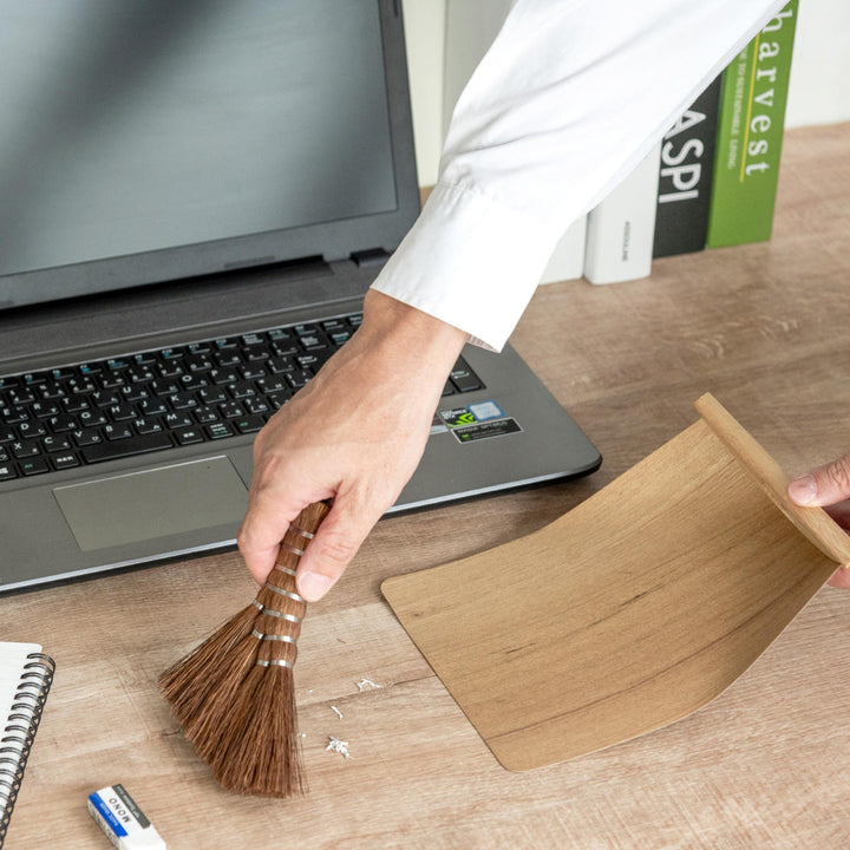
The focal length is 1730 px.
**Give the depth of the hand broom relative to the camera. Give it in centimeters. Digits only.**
88.1

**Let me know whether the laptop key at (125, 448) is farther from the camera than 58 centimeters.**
yes

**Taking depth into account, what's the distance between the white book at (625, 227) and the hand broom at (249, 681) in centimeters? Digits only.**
54.8

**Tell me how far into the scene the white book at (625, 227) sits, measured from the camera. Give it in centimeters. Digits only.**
129.0

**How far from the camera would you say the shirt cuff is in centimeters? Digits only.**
84.4

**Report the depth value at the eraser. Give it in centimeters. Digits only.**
82.5

